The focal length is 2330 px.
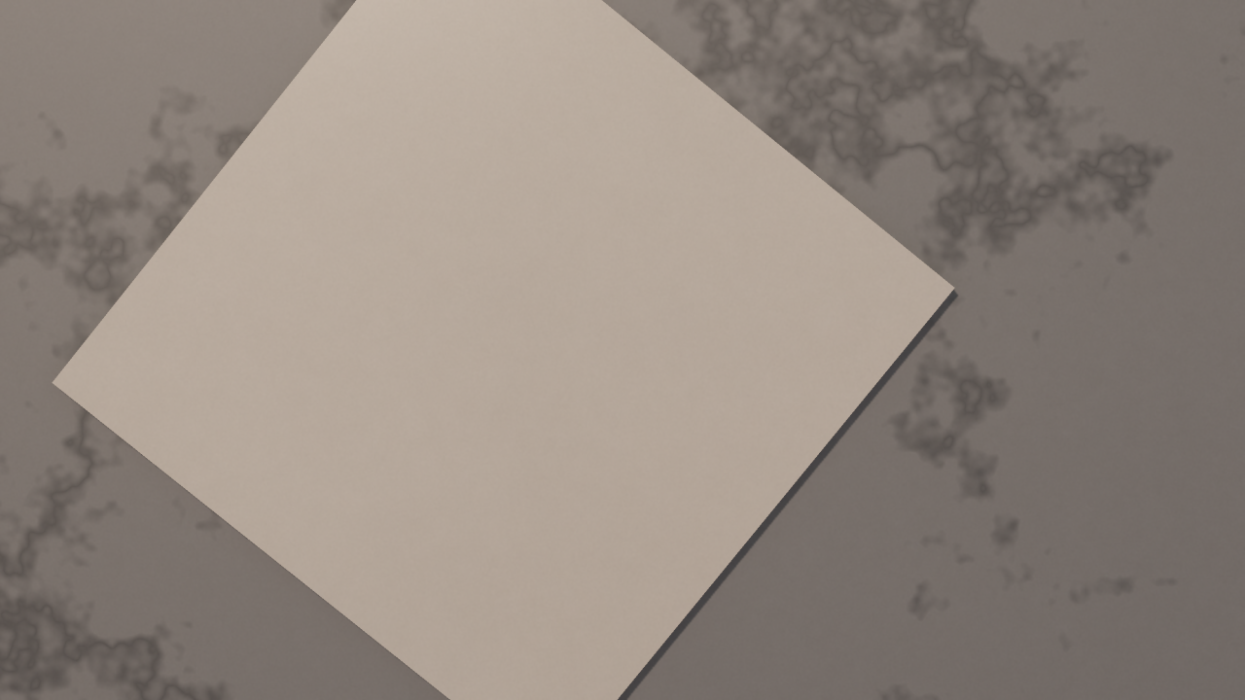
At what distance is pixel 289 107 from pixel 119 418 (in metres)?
0.060

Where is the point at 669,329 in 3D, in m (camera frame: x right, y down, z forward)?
(0.008, -0.004, 0.395)

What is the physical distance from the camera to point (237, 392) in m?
0.396

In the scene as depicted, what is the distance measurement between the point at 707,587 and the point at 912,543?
3.6 centimetres

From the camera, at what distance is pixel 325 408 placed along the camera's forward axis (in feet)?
1.298

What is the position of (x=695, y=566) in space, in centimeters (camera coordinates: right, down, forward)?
(1.3, 3.7, 39.8)

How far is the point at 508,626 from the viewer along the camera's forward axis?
398mm

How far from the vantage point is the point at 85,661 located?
402 millimetres

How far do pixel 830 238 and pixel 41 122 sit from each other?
5.34 inches

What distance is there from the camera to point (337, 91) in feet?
1.287

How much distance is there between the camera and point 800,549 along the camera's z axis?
1.315 ft

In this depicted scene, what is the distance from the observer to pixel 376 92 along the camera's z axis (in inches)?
15.44

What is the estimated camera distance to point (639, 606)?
398mm

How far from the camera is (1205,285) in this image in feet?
1.305

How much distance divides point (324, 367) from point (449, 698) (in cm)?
6.1

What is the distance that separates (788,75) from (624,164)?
0.032m

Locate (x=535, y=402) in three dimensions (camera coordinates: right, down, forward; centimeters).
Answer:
(-1.5, 0.9, 39.6)
